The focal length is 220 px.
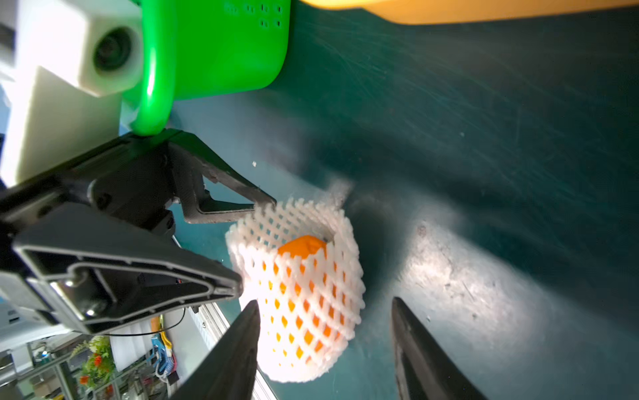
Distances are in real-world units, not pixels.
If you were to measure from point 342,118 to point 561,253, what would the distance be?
0.125 meters

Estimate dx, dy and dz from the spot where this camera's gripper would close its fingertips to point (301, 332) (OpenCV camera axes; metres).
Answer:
(-0.010, 0.016, 0.016)

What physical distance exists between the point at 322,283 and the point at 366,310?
0.234 ft

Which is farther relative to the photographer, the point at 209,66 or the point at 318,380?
the point at 318,380

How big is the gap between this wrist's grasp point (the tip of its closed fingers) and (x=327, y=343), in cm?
2.9

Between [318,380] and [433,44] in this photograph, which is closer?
[433,44]

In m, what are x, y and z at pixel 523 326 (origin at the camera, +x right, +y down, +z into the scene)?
(0.095, 0.060, 0.104)

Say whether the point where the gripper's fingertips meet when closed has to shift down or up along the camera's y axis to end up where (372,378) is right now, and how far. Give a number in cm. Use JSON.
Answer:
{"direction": "down", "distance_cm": 8.3}

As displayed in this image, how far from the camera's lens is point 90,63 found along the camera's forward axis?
8.9cm

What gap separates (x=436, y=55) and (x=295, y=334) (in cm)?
14.7

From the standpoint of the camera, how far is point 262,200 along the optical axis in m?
0.155

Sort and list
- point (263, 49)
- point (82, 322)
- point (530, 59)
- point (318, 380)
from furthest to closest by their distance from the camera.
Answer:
1. point (318, 380)
2. point (263, 49)
3. point (82, 322)
4. point (530, 59)

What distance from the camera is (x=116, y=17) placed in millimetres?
88

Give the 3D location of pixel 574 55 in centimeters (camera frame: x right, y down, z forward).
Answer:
(9.4, -4.5, 8.2)

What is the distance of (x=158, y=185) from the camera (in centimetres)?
14.8

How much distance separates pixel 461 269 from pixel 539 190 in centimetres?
4.9

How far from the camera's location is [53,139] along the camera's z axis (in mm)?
102

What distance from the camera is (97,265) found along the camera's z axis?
0.096 metres

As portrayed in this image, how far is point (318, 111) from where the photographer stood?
16.5 centimetres

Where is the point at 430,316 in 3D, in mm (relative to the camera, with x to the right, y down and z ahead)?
(65, 71, 133)

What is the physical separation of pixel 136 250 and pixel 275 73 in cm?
14.0

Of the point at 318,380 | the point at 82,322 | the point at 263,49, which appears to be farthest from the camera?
the point at 318,380

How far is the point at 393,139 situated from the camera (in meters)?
0.131

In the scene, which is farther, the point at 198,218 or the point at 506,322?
the point at 198,218

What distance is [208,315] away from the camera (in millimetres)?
408

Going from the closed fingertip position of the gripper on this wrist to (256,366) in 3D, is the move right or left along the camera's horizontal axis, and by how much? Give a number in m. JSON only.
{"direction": "left", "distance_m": 0.024}

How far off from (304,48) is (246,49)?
0.043m
